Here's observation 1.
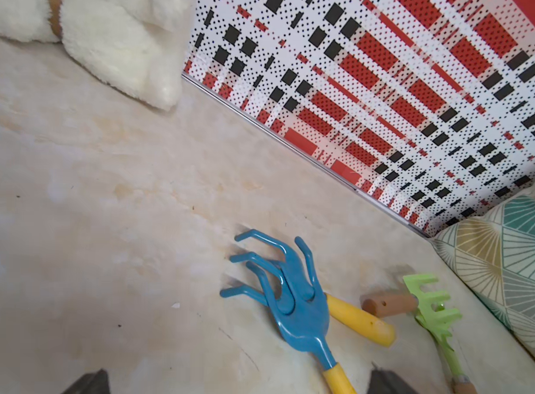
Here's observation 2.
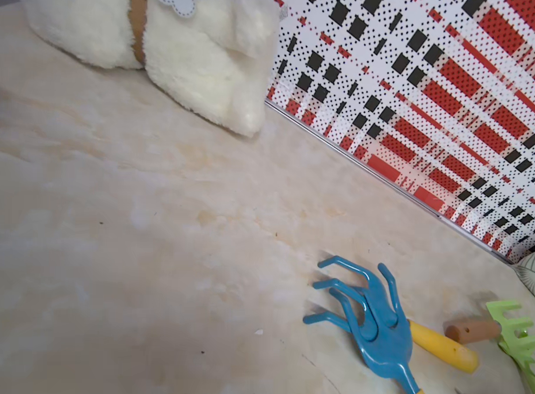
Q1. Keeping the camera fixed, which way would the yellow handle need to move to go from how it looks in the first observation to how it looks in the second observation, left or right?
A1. right

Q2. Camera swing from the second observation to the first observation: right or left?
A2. right

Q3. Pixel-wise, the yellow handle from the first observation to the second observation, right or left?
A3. right

